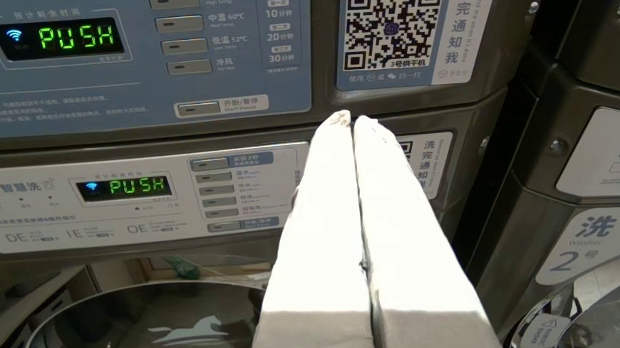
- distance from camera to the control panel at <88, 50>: 28.8 cm
